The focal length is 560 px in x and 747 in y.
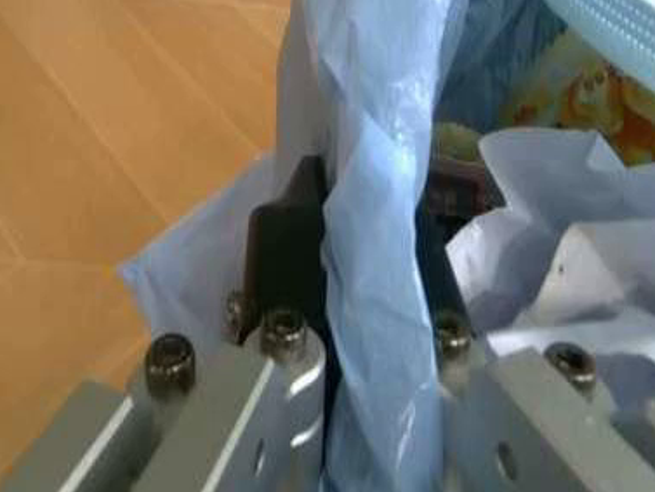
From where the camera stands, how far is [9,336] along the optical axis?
53.5 cm

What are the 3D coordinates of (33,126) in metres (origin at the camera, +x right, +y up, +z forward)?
(-0.362, 0.110, 0.663)

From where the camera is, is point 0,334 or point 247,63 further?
point 247,63

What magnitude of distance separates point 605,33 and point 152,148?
0.628 m

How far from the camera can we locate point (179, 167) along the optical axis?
2.207ft

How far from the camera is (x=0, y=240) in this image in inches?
22.94

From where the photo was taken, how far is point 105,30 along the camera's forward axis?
76.7cm

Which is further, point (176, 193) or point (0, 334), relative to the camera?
point (176, 193)

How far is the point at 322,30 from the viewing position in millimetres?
104

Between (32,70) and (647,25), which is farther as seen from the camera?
(32,70)

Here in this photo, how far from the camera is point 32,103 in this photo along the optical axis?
68.1cm

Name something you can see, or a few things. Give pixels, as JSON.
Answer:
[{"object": "trash bin", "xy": [430, 119]}]

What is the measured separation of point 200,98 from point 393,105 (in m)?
0.681

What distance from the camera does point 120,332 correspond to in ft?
1.831

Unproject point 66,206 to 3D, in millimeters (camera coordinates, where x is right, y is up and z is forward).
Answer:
(-296, 34, 618)

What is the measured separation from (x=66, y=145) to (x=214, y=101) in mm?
191

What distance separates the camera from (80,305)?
22.25 inches

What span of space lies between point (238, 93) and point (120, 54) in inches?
6.72
